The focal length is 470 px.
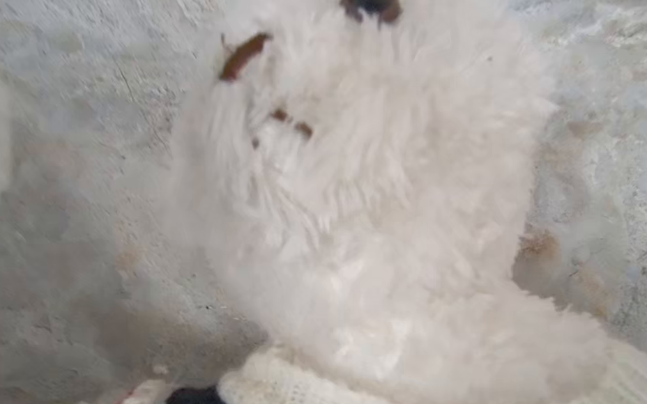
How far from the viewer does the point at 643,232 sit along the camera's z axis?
0.677ft

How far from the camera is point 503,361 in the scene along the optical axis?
0.106m

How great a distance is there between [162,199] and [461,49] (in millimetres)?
137

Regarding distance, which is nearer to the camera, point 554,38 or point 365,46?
point 365,46

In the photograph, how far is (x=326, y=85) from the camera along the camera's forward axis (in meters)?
0.119

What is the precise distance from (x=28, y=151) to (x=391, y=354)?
0.185 metres

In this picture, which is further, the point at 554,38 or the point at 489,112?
the point at 554,38

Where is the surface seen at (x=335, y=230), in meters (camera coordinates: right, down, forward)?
(0.003, 0.007, 0.113)

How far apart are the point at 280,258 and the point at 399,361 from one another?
3.7cm

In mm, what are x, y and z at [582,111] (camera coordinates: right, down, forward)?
(123, -38, 227)

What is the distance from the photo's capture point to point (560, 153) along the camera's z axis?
21.9cm

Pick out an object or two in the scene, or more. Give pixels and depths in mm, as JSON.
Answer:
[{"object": "teddy bear", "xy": [364, 167], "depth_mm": 113}]

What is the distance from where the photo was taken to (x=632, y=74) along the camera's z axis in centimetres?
23.5

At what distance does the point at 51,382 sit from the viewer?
17.8 cm

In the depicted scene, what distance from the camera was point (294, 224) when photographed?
4.49 inches

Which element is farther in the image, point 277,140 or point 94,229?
point 94,229

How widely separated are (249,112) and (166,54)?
0.432 feet

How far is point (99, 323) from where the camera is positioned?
187mm
